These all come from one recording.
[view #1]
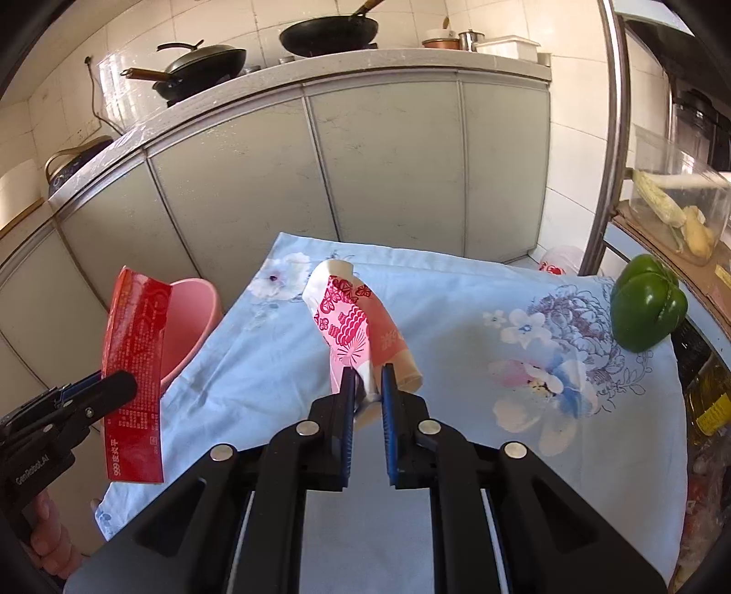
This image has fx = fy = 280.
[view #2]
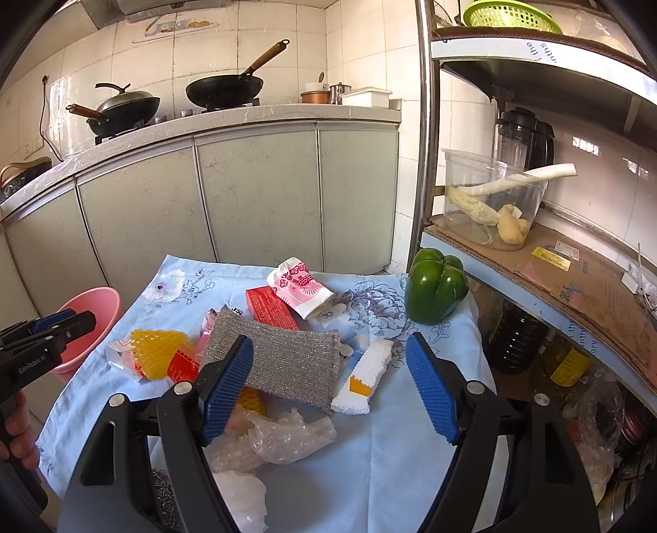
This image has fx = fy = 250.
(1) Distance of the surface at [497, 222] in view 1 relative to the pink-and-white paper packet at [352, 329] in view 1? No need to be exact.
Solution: 911 mm
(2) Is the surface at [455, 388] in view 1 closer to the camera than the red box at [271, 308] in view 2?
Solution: Yep
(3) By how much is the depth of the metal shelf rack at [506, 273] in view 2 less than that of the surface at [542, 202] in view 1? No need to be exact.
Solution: 527 mm
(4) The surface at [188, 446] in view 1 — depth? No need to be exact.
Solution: 190 mm
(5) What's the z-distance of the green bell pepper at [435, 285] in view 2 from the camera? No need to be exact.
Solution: 265 mm
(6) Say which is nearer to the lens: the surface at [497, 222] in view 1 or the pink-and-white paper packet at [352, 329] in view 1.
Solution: The pink-and-white paper packet at [352, 329] in view 1
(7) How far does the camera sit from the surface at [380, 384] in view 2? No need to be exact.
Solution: 236 mm
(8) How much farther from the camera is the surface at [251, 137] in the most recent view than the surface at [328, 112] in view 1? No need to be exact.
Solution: 126 mm
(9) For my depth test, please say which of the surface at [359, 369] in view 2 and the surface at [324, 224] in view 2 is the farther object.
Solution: The surface at [324, 224] in view 2
